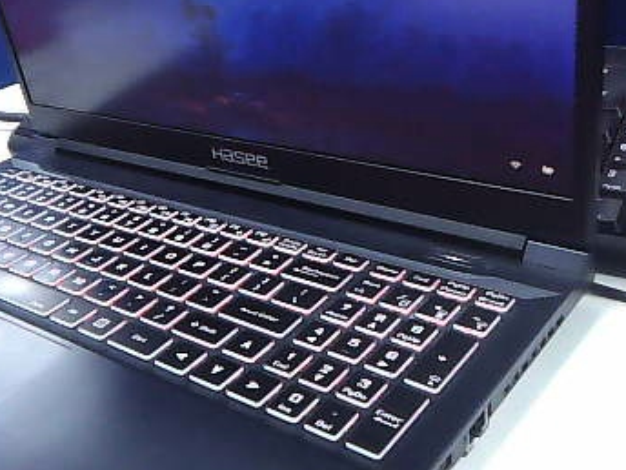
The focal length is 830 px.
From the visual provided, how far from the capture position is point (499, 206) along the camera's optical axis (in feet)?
1.164

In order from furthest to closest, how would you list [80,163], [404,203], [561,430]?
1. [80,163]
2. [404,203]
3. [561,430]

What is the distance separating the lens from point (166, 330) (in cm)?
33.3

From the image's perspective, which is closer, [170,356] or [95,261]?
[170,356]

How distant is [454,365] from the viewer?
298 mm

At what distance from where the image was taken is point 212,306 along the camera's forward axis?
0.343 meters

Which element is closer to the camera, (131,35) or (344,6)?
(344,6)

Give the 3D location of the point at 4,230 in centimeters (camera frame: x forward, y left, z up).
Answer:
(42.6, 16.2, 0.2)

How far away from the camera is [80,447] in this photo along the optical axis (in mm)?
274

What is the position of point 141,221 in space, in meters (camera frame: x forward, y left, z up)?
(0.422, 0.089, 0.007)

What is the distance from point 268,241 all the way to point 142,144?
0.124 m

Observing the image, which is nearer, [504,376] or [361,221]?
[504,376]

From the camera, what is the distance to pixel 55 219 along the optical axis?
431 mm

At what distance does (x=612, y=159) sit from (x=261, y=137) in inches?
6.61

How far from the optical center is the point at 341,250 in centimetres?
38.2

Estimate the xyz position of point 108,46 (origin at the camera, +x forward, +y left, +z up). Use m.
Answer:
(0.447, 0.113, 0.104)

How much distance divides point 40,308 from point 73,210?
100 millimetres

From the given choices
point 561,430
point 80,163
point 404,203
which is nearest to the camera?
point 561,430

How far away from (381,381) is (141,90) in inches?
9.29

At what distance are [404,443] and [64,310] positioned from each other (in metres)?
0.163

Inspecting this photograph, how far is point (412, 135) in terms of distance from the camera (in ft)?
1.185

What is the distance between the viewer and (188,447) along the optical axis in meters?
0.271

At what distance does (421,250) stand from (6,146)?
34.2 centimetres
